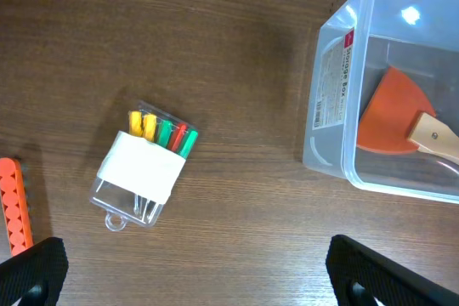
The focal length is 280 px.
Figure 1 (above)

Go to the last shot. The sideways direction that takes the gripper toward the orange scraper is right.
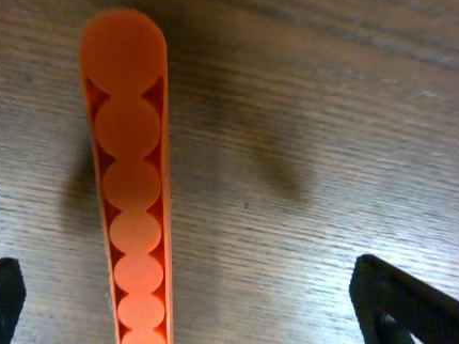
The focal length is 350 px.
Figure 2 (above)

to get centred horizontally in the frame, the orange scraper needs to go right.
